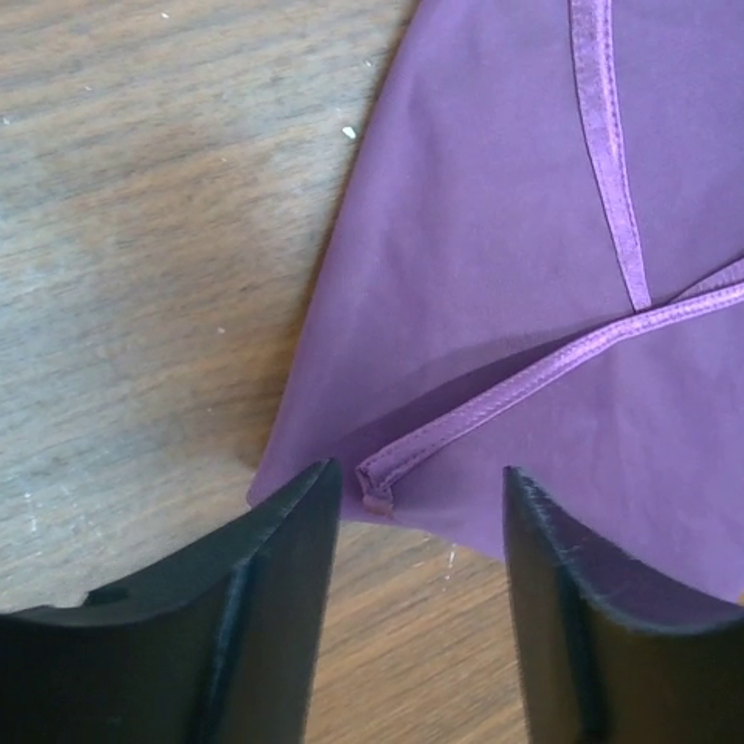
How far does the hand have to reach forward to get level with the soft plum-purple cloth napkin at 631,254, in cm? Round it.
roughly 10 cm
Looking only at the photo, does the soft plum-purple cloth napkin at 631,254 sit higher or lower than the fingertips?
higher
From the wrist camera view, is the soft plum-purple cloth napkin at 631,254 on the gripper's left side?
no
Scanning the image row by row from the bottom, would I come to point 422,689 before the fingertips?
yes
